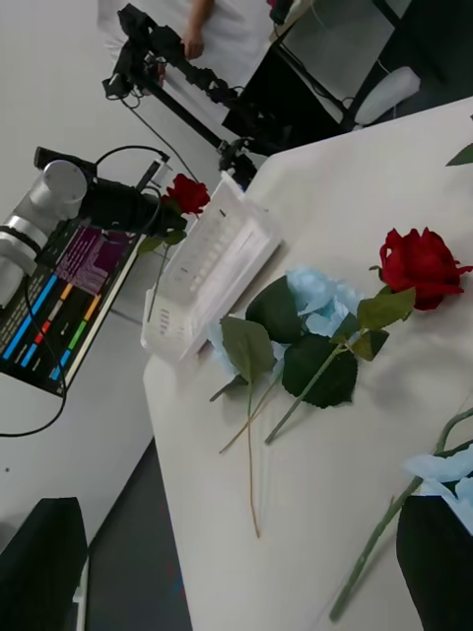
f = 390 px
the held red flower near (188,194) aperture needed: 7.0 centimetres
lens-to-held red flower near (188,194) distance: 74.4 centimetres
